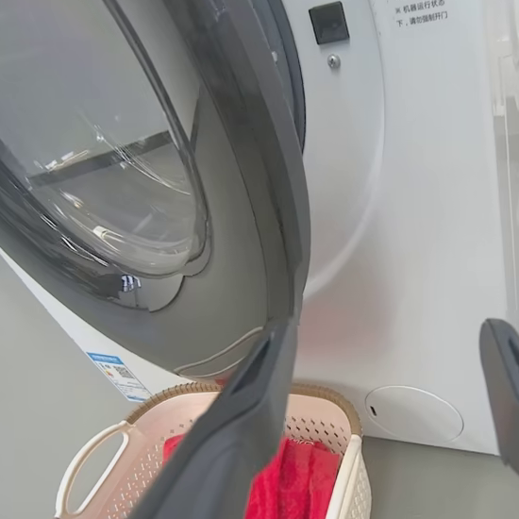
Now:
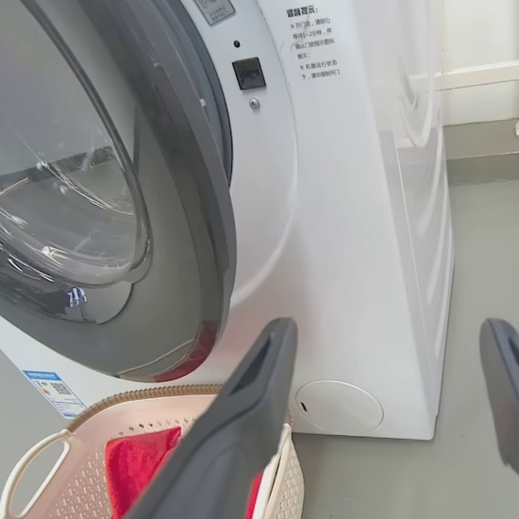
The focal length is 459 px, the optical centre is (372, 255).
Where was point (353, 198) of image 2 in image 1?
[451, 179]
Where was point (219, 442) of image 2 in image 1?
on the gripper
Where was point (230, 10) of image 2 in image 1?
out of view
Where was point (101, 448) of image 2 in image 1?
[161, 440]
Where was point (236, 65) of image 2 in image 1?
[313, 13]
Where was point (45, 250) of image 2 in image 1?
[99, 232]
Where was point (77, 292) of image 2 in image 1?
[131, 278]
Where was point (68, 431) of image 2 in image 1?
[127, 423]
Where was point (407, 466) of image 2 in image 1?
[488, 484]
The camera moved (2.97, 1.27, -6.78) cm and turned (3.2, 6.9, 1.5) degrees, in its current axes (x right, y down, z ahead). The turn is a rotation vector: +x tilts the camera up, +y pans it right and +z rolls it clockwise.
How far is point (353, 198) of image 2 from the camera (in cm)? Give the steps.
In image 1: (451, 179)
Lens distortion: small
Corrected for the turn = (451, 179) rotated by (-3.2, -6.9, -1.5) degrees = (393, 205)
Shift in x = 393 - 353 = 40 px
Pixels from centre = 393 - 372 = 21 px
Depth = (focal length × move right - pixels from centre × move ahead) / shift = (459 × 2.97 - 21 × (-6.78)) / 40 = (1363.23 - (-142.38)) / 40 = 1505.61 / 40 = 37.6 cm
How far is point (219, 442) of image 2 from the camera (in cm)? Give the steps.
In image 1: it moves with the camera, so can't triangulate
Depth by eye ≈ 6.6 cm
